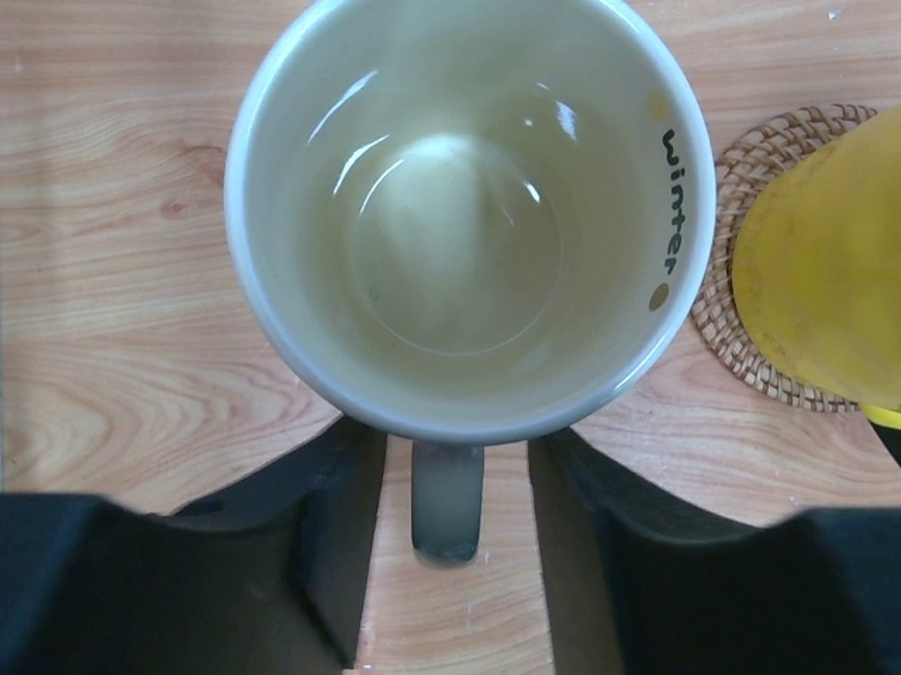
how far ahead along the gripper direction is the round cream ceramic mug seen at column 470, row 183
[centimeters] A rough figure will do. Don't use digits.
Four centimetres

